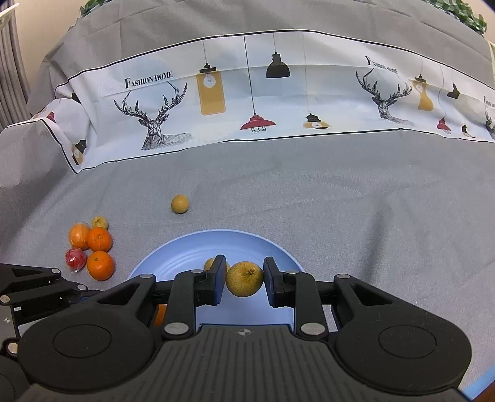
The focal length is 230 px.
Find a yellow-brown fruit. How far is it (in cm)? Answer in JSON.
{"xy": [244, 279], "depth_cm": 13.0}
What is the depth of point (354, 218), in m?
0.301
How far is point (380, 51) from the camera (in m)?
0.439
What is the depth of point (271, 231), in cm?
29.9
